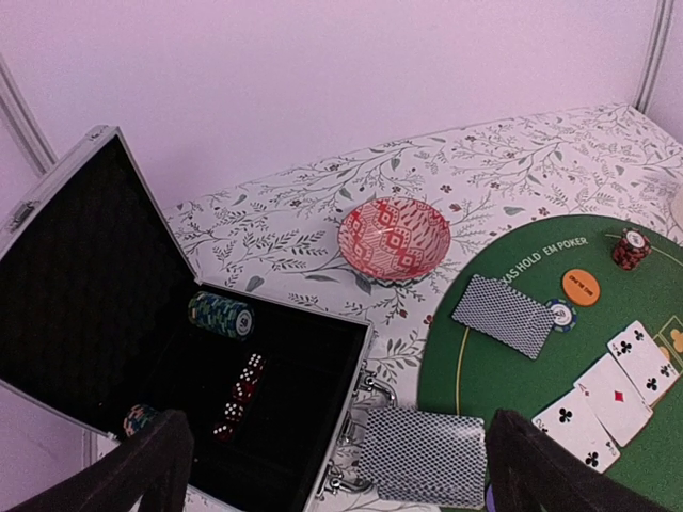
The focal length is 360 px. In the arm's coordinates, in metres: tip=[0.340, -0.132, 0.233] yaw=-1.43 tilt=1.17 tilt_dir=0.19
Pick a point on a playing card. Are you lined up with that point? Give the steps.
Playing card: at (620, 408)
Spot straight below the gripper: (367, 488)
Error right in the picture ~ 0.251 m
Error up in the picture ~ 0.034 m
Picture right, in the arm's axes = (cos(yaw), sin(yaw)) = (cos(-1.43), sin(-1.43)) = (0.140, -0.990)
Picture up, in the arm's axes = (-sin(yaw), cos(yaw)) = (0.990, 0.140)
Move = error right * picture right + error up * picture up = 0.251 * (0.140, -0.990) + 0.034 * (0.990, 0.140) = (0.069, -0.244) m
Goal = tip + move = (0.340, -0.132) + (0.069, -0.244) = (0.409, -0.376) m
Length of the move = sqrt(0.069**2 + (-0.244)**2) = 0.254 m
Lined up (within 0.02 m)? 0.254 >= 0.02, so no
